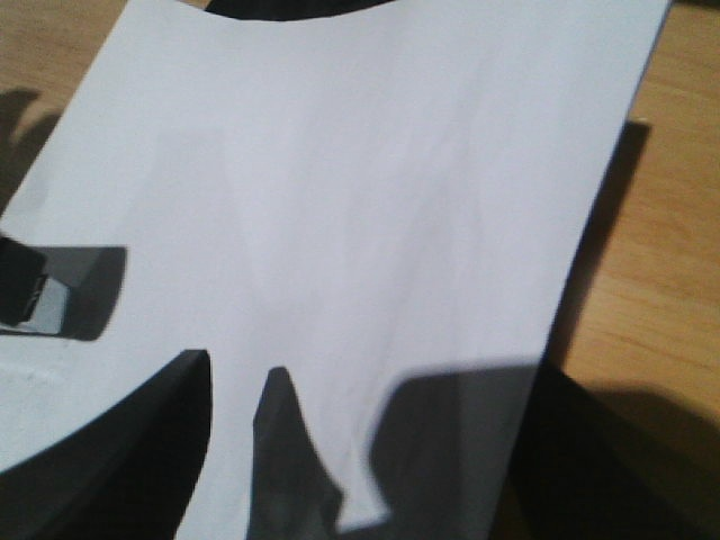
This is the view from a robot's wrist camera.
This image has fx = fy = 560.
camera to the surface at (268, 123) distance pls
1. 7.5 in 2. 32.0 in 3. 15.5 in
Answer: 1
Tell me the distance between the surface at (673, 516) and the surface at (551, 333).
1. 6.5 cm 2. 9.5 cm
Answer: 2
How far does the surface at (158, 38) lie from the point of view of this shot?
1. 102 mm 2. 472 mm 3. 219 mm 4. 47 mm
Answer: 3
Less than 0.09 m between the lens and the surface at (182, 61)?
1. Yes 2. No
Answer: 2
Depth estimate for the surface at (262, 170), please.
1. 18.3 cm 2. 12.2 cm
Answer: 1
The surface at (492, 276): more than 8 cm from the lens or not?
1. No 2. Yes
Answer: 2
